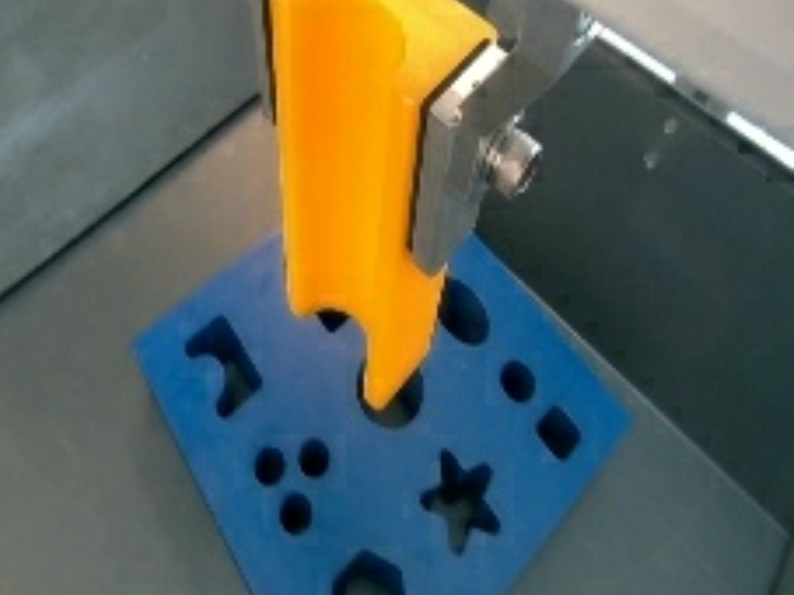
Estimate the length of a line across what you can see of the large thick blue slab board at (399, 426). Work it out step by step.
Actual size ≈ 23.0 cm
Edges: (236, 555), (544, 313)
Size in pixels = sqrt((544 - 236)^2 + (555 - 313)^2) = 392 px
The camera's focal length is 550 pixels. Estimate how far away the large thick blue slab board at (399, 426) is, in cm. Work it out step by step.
Depth = focal length * actual size / size in pixels = 550 * 23.0 / 392 = 32.3 cm
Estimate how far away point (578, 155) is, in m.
0.383
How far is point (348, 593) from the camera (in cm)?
33.2
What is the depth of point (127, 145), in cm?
46.3
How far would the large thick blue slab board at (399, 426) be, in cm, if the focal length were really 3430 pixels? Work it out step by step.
Depth = focal length * actual size / size in pixels = 3430 * 23.0 / 392 = 201.2 cm
